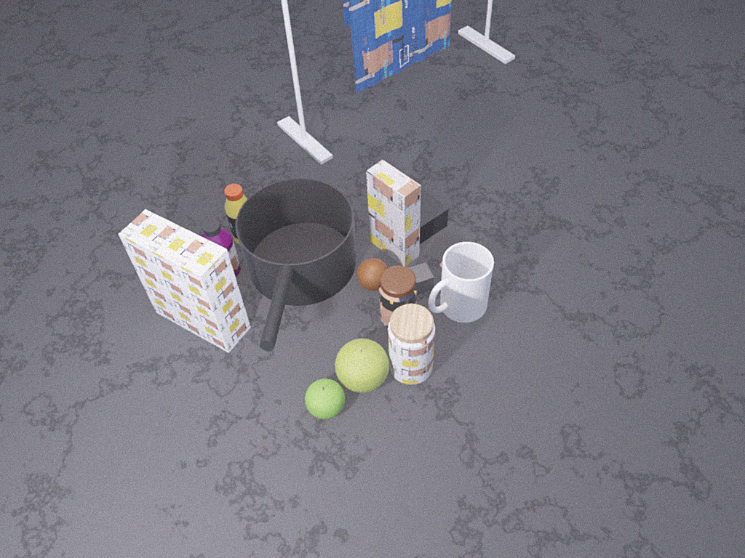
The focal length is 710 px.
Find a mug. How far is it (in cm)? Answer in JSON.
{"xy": [461, 292], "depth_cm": 112.8}
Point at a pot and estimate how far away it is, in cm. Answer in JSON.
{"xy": [296, 237], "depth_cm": 131.7}
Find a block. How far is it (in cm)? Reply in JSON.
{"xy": [423, 278], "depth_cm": 120.7}
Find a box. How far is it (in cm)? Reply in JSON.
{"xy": [393, 212], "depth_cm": 118.3}
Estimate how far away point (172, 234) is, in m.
1.061
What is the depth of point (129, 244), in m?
1.073
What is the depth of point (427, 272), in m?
1.216
